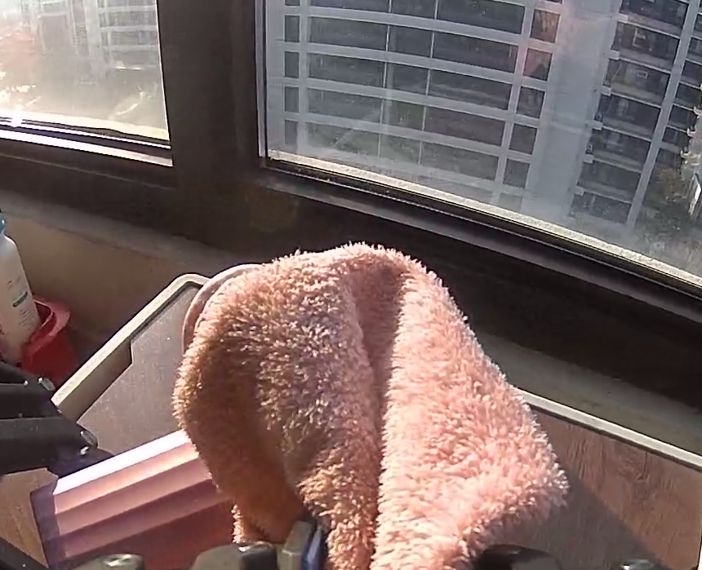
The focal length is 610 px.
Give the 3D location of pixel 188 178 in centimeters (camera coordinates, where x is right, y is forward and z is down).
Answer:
(-13.6, 49.4, -9.1)

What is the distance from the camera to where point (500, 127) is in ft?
1.379

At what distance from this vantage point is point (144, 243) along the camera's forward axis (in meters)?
0.508

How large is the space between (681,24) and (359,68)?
23.1 cm

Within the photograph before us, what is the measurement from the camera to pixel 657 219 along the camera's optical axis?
40.2 cm

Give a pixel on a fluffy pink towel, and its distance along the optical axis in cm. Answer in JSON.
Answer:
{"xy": [362, 411], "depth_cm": 12.1}

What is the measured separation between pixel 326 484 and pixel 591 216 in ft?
1.221

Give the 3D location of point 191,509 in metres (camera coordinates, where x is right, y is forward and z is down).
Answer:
(-0.048, 0.168, 0.065)

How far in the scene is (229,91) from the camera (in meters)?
0.443

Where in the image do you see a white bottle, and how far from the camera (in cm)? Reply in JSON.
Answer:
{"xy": [0, 280], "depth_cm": 47.0}

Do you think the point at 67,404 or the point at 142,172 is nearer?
the point at 67,404

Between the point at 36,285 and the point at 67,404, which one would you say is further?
the point at 36,285

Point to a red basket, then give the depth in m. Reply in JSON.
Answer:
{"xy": [47, 329], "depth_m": 0.519}

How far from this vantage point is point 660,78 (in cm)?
35.0

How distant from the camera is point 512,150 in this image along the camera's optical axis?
426mm

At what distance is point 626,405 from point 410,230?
0.196 metres

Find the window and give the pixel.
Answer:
(557, 28)

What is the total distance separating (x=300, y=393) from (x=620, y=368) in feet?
1.118

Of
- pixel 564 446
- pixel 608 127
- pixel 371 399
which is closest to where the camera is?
pixel 371 399

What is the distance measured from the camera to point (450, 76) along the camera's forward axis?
1.361ft

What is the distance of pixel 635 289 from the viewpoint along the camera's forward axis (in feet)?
1.287
